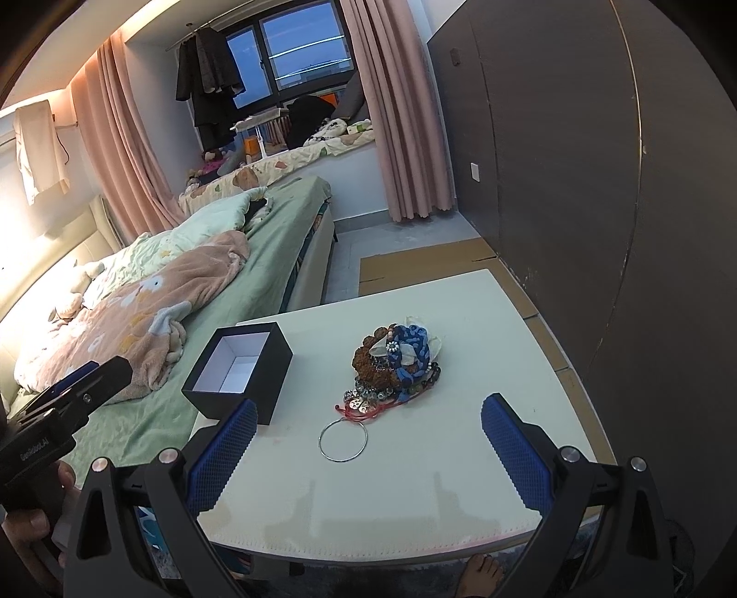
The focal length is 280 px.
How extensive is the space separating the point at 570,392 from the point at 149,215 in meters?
2.69

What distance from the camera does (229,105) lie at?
5.764 ft

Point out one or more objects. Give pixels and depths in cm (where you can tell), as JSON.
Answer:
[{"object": "ring", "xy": [345, 436]}, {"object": "box", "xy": [238, 371], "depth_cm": 37.7}]

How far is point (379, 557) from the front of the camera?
16.5 cm

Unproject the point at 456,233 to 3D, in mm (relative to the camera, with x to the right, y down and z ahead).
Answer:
(513, -476, 1546)

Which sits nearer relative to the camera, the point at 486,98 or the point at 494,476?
the point at 494,476

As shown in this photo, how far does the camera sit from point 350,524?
194 millimetres

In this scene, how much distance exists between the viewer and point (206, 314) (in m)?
0.55

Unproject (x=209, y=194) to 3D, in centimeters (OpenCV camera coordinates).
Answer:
(-115.6, -87.7, 168.9)

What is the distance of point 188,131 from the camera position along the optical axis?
183.7 cm

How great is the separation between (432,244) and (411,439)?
138.7 centimetres

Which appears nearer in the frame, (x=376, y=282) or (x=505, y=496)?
(x=505, y=496)

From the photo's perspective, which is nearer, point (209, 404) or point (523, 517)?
point (523, 517)

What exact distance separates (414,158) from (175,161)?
1.95m

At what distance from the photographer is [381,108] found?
1286mm

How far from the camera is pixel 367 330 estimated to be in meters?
0.39

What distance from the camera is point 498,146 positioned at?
0.89 metres

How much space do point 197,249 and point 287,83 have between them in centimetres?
238.1
